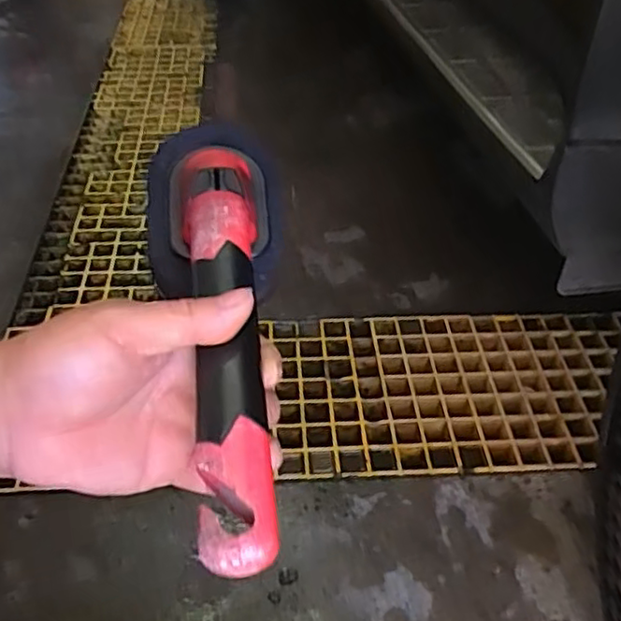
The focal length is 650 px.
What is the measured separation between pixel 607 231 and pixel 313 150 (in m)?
1.004

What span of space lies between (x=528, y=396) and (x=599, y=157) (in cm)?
42.9

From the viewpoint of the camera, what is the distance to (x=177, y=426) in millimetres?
311

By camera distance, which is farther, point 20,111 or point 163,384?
point 20,111

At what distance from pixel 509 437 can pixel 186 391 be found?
25.39 inches

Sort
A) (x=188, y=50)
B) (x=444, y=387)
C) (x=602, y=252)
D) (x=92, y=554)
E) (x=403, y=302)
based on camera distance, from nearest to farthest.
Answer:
(x=602, y=252)
(x=92, y=554)
(x=444, y=387)
(x=403, y=302)
(x=188, y=50)

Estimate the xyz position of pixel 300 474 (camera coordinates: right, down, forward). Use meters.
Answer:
(-0.012, 0.203, 0.807)

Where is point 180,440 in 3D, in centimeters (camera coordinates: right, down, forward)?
(-6.2, 6.2, 31.0)

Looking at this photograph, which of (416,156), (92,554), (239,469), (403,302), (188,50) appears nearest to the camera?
(239,469)

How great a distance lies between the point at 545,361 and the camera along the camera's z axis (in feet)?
3.135

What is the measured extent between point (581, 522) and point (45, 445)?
0.674m

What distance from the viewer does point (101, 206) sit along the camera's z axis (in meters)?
1.214

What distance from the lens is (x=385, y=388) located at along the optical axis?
0.917m

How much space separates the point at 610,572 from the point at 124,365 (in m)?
0.451

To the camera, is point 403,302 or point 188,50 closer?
point 403,302

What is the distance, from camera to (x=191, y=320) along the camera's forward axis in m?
0.279

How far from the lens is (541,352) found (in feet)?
3.178

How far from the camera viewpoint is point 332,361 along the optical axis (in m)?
0.944

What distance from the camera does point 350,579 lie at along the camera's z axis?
69.3 centimetres

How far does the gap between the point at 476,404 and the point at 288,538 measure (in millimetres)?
326

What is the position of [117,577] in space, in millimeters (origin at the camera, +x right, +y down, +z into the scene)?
(-207, 286, 698)

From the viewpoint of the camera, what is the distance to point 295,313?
3.301ft

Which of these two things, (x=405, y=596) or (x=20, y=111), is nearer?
(x=405, y=596)
